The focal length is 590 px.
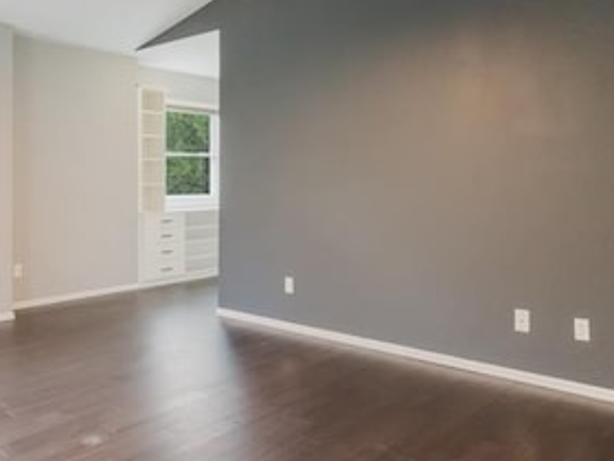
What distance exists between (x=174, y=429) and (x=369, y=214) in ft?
6.99

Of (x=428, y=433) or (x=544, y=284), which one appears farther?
(x=544, y=284)

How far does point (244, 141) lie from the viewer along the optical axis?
514cm

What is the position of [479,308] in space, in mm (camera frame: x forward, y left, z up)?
(3990, -1101, -479)

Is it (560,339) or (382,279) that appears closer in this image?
(560,339)

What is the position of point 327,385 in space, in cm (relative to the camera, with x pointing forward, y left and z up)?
(375, -11, -93)

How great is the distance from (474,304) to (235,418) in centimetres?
175

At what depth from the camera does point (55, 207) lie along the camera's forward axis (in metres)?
5.76

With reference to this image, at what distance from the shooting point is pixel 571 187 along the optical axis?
3592 mm

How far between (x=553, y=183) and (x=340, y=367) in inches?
70.6

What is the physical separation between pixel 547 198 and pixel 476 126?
629 millimetres

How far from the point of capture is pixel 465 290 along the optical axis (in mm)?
4032

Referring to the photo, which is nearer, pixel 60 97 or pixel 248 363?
pixel 248 363

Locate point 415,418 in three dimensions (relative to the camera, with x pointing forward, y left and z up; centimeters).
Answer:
(328, -56, -97)

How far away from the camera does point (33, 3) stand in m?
4.60

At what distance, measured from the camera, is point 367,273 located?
449 centimetres

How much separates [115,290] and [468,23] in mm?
4524

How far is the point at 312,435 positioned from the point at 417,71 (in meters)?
2.50

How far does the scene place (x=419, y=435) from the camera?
3066 mm

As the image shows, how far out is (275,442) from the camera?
294 centimetres

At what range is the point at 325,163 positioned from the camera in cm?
466

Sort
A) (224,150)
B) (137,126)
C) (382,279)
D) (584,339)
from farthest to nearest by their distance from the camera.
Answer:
1. (137,126)
2. (224,150)
3. (382,279)
4. (584,339)

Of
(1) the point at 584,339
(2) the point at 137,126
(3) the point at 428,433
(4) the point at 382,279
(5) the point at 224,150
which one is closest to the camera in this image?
(3) the point at 428,433
